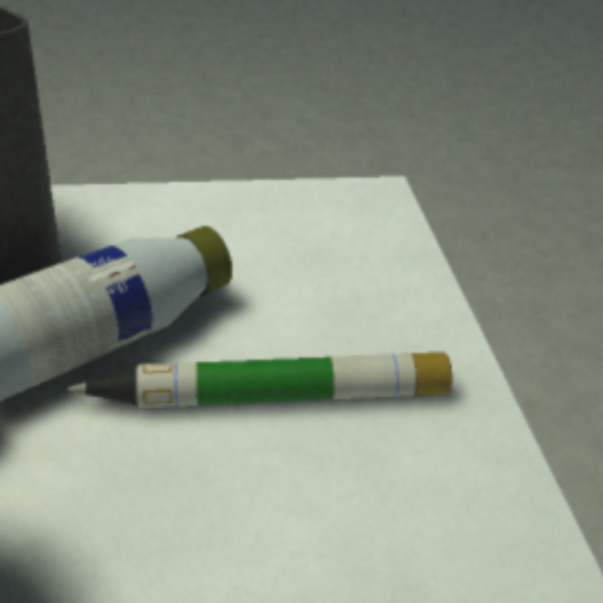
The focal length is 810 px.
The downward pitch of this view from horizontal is 35 deg.
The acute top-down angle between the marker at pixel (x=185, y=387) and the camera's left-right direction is 6 deg.
